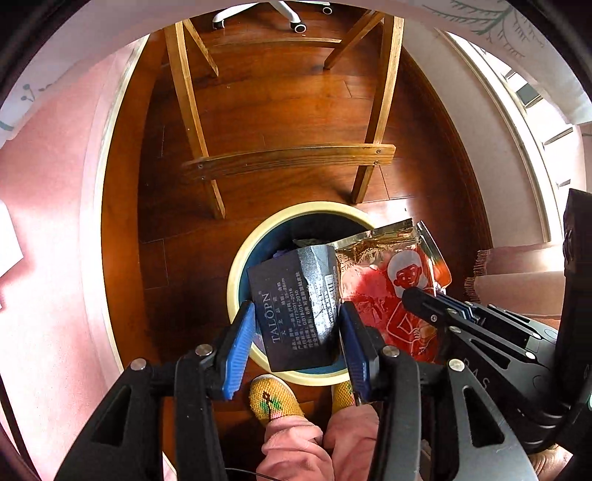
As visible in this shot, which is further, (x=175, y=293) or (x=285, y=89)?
(x=285, y=89)

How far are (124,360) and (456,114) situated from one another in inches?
40.51

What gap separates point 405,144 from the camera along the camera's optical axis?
590mm

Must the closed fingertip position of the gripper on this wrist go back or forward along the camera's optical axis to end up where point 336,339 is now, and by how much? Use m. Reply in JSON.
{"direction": "back", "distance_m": 0.024}

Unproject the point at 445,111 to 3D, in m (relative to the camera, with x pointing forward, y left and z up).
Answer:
(0.550, -0.523, 0.482)

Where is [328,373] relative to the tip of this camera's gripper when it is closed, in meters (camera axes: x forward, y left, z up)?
(0.139, -0.045, -0.129)

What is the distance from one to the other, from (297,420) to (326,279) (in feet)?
1.58

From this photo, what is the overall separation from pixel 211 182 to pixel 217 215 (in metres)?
0.09

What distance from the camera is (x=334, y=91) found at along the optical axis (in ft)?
1.96

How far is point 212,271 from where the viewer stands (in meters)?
0.51

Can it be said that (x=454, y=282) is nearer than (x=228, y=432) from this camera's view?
No

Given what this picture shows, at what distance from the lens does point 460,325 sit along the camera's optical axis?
9.9cm

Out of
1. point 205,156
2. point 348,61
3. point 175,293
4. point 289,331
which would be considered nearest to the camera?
point 289,331

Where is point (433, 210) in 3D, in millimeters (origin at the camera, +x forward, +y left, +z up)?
(575, -408, 118)

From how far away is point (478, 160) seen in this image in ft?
1.59

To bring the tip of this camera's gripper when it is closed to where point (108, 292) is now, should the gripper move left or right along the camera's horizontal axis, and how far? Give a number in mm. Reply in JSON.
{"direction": "left", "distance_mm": 261}

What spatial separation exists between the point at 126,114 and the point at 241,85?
0.41m

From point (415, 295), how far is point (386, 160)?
0.37 metres

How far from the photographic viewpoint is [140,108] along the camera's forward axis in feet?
1.13

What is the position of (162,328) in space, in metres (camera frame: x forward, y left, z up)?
(0.479, 0.331, -0.197)

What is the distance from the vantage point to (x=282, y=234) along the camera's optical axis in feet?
1.09

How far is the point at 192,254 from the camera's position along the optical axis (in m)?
0.51

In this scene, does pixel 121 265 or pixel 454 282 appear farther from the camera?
pixel 454 282

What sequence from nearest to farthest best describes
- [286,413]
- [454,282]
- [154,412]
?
[154,412]
[286,413]
[454,282]

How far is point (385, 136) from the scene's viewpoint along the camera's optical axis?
586mm

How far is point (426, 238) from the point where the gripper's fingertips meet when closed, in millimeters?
122

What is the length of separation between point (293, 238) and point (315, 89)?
540 millimetres
